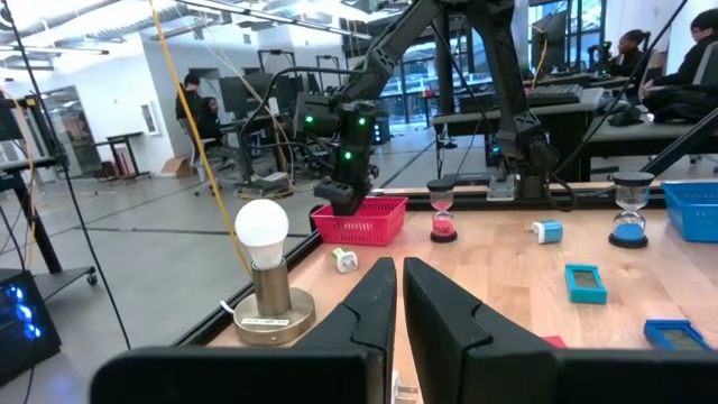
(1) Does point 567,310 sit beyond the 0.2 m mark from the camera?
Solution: yes
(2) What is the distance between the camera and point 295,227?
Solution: 3.215 m
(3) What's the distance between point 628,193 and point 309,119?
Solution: 0.466 m
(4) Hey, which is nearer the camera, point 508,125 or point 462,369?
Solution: point 462,369
